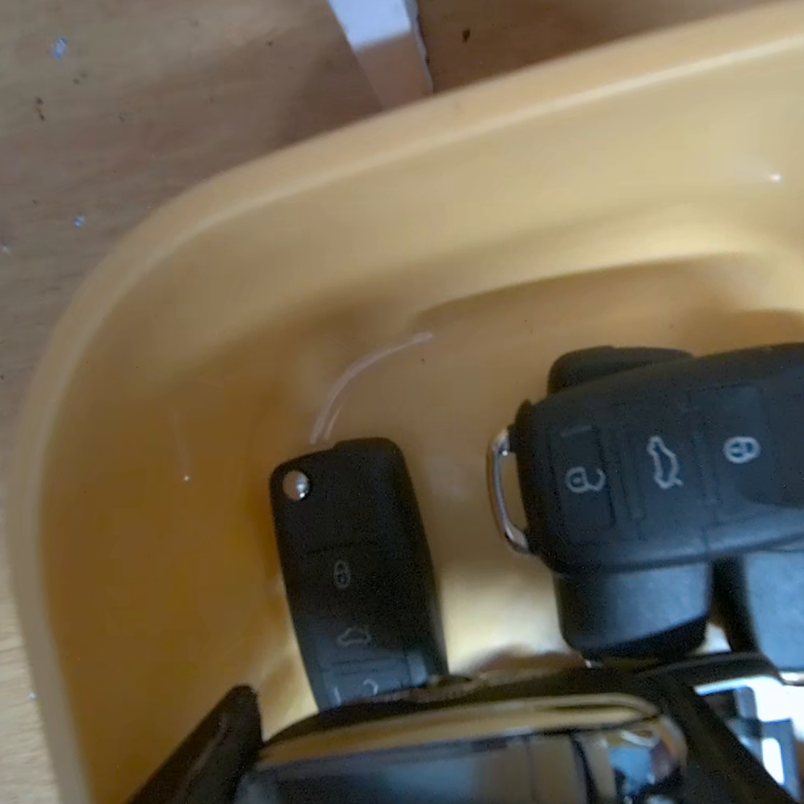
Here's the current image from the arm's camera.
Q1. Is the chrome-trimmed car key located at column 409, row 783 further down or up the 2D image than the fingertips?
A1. In the 2D image, the chrome-trimmed car key located at column 409, row 783 appears further down.

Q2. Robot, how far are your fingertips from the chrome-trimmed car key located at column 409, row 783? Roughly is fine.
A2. I'd put it at 3 centimetres.

